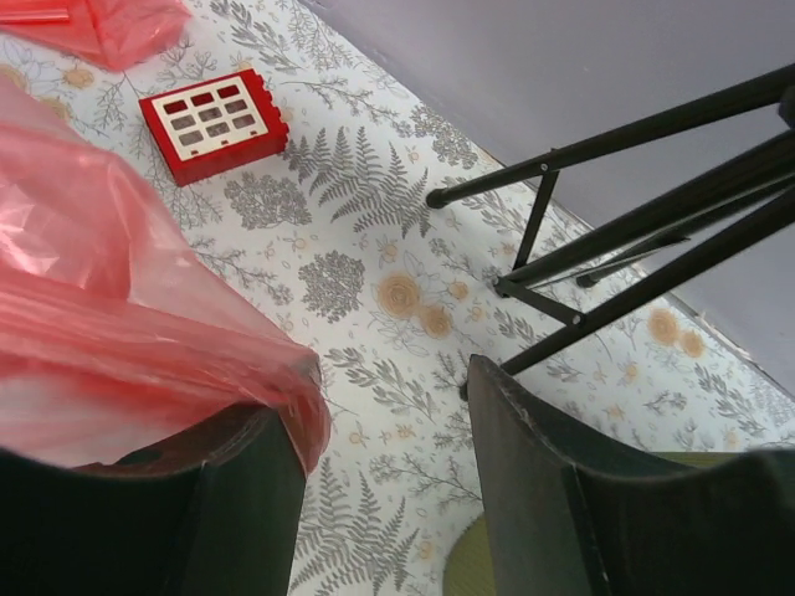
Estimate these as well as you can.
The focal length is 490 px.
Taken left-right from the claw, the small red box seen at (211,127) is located fifteen centimetres left.
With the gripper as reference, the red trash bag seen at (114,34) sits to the left.
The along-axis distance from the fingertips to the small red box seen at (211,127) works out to twenty-seven centimetres.
